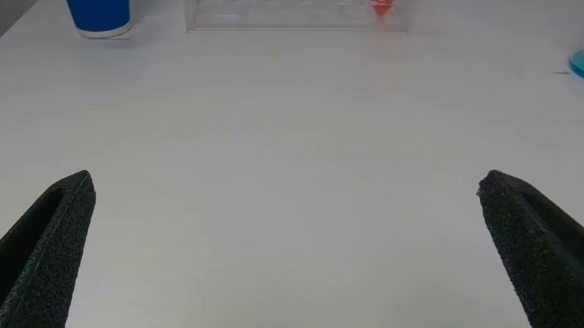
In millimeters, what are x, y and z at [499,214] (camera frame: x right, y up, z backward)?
(48, -12, -118)

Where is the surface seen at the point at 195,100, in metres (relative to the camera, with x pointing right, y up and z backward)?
(-0.083, 0.053, -0.416)

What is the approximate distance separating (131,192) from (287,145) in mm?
118

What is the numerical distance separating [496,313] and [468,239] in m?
0.053

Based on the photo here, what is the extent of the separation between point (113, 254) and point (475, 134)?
0.279 metres

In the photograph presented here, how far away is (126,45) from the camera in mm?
501

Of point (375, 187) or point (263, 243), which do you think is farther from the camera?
point (375, 187)

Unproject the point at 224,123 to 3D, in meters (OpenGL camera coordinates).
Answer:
(-0.054, 0.032, -0.389)

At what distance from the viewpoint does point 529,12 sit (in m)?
0.608

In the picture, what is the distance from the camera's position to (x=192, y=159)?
0.350m

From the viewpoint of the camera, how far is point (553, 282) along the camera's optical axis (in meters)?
0.094

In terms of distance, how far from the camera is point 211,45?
50.6 centimetres

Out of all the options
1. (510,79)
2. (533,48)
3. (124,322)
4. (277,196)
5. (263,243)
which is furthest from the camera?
(533,48)

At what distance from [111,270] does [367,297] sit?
0.141 metres

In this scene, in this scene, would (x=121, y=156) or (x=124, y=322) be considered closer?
(x=124, y=322)

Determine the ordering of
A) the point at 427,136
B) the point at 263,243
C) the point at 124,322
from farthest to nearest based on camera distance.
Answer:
the point at 427,136
the point at 263,243
the point at 124,322

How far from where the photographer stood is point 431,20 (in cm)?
57.8

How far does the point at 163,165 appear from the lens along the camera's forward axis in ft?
1.122

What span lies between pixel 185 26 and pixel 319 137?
0.253 m

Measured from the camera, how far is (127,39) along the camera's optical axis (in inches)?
20.14

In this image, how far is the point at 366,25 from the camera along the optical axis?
1.813 ft

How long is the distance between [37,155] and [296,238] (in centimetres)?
20.3

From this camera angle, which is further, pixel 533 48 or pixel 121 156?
pixel 533 48
